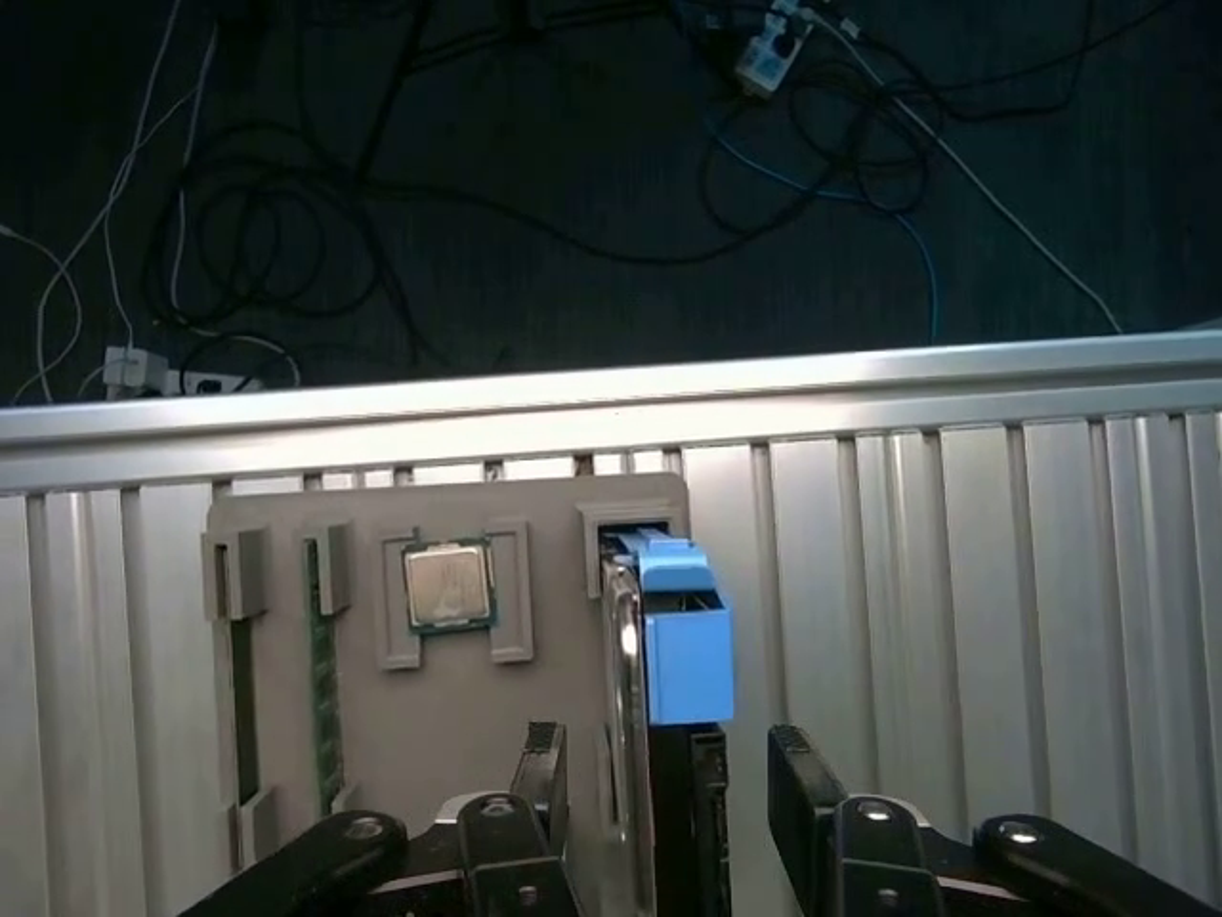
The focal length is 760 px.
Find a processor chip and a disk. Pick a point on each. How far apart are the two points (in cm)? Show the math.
Processor chip: at (447, 587), depth ≈ 31.3 cm
Disk: at (669, 640), depth ≈ 17.7 cm
Difference in the image plane ≈ 8.2 cm
Depth difference = 31.3 − 17.7 = 13.6 cm
Total distance = √(difference in the image plane² + depth difference²) = √(8.2² + 13.6²) = 15.9 cm
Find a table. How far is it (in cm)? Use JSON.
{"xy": [953, 629], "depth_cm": 34.2}
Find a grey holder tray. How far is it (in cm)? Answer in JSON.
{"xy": [440, 736], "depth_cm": 32.3}
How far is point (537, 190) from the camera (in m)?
1.163
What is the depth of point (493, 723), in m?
0.323
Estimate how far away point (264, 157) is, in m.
1.151
